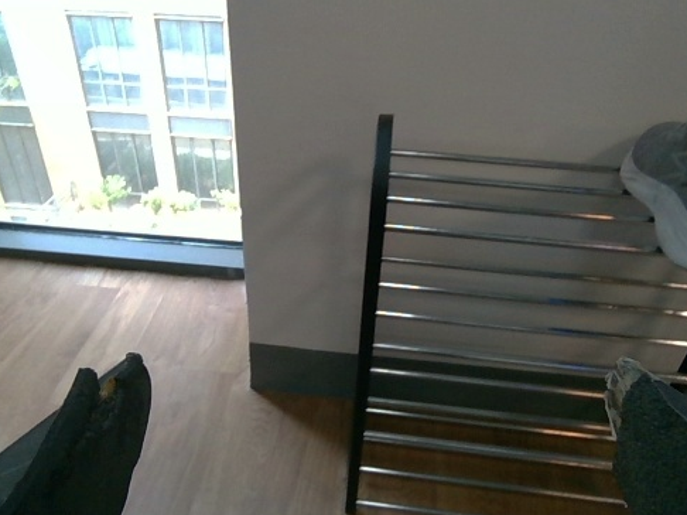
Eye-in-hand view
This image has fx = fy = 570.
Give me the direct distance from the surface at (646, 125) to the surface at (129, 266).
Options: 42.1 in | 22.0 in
42.1 in
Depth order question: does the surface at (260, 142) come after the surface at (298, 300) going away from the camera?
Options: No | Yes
No
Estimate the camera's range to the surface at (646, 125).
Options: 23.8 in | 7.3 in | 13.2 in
23.8 in
